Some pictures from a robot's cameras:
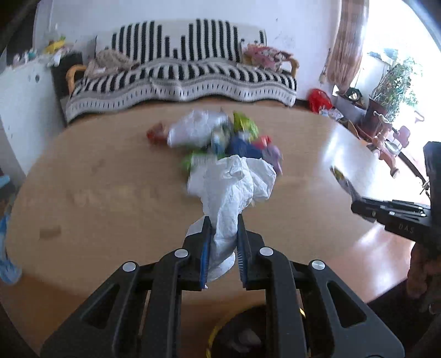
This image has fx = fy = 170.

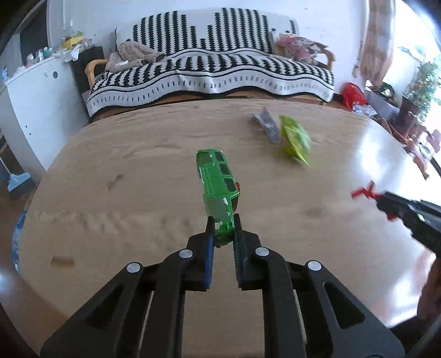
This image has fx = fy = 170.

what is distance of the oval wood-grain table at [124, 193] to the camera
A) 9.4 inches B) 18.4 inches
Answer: A) 9.4 inches
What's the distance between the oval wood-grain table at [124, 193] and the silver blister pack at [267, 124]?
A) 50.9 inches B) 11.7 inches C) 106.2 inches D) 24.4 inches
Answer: B) 11.7 inches
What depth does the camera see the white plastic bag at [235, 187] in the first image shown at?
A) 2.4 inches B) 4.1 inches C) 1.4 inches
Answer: B) 4.1 inches
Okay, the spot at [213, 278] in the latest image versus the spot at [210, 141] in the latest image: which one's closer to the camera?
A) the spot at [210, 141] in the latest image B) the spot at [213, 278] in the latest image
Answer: B) the spot at [213, 278] in the latest image
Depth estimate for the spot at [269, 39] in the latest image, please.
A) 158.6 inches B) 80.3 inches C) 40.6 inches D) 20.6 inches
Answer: C) 40.6 inches
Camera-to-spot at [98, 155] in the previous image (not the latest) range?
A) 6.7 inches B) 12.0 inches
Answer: B) 12.0 inches
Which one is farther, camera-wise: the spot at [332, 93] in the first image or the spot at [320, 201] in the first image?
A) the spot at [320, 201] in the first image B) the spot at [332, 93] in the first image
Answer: B) the spot at [332, 93] in the first image
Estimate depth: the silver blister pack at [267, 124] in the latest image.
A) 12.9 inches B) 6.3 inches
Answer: A) 12.9 inches
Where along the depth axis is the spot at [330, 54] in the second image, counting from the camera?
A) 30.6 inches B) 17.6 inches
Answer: A) 30.6 inches
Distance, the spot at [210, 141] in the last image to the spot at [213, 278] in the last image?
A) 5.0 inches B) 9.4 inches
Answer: B) 9.4 inches
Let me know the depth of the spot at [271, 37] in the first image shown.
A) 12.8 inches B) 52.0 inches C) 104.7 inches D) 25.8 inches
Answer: B) 52.0 inches
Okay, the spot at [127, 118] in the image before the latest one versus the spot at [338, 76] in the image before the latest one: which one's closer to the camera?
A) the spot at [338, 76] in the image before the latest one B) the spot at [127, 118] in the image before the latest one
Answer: B) the spot at [127, 118] in the image before the latest one
